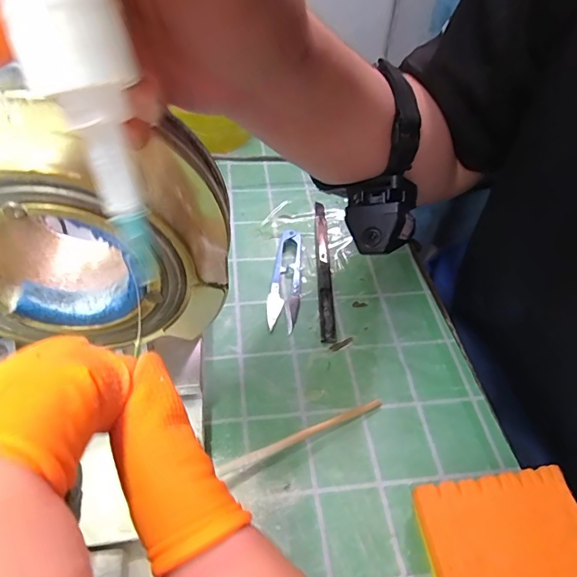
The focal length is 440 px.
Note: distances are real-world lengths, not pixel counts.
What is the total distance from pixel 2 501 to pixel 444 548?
21.4cm

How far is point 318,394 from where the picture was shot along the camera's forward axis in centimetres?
29.8

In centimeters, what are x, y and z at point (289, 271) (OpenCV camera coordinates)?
(0.1, -1.4, 37.4)

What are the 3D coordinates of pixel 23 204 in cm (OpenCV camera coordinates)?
(-8.4, -2.6, 13.9)

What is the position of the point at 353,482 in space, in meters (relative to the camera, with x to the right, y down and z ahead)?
(0.038, 0.114, 0.261)

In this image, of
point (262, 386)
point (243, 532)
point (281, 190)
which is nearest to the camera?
point (243, 532)

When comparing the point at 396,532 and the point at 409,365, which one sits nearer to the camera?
the point at 396,532

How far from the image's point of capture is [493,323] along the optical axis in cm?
32.5

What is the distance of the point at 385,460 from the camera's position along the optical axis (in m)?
0.27

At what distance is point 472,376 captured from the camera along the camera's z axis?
313 mm

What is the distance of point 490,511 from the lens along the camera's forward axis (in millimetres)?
226

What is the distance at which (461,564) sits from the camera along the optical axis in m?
0.21

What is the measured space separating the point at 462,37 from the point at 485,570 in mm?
291

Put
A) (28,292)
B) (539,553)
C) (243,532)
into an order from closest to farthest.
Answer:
(243,532), (28,292), (539,553)

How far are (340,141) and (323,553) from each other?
218 mm

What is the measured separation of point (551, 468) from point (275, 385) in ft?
0.55

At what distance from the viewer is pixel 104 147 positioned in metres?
0.10

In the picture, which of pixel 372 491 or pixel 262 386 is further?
pixel 262 386

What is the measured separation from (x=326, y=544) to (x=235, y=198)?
31.0cm

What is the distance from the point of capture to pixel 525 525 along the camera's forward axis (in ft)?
0.73

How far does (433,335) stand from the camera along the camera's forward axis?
1.098 feet

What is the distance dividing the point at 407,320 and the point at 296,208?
156mm
